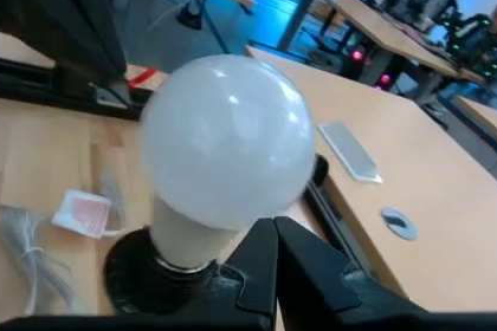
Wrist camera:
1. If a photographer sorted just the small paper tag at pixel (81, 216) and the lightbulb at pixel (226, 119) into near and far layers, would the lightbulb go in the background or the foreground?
the foreground
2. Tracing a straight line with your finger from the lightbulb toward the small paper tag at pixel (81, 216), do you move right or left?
left
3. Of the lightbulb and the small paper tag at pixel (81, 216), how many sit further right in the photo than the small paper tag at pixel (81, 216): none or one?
one
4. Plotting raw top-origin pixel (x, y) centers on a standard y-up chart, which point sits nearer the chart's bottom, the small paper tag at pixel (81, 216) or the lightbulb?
the lightbulb
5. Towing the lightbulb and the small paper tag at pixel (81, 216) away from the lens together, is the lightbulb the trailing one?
yes
